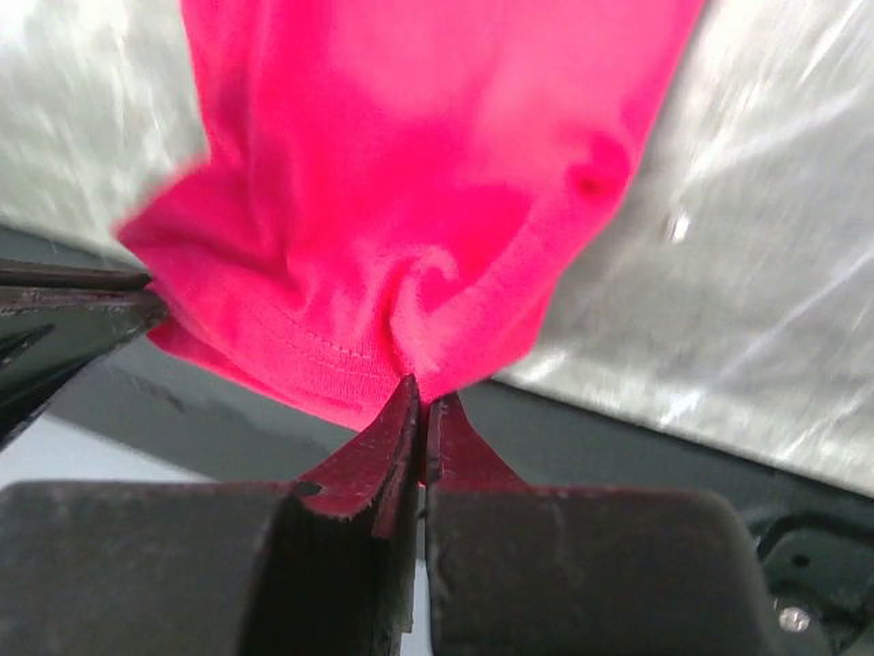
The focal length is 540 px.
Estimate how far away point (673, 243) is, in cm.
16.7
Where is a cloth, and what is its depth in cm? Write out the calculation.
Pixel: (417, 157)
Endpoints: (139, 213), (613, 213)
Span in the image = 613 − 139 = 474 px
Physical span ≈ 15.5 cm
Distance from the camera = focal length × physical span / span in the image = 540 × 15.5 / 474 = 17.7 cm
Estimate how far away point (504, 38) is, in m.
0.147
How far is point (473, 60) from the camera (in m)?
0.152
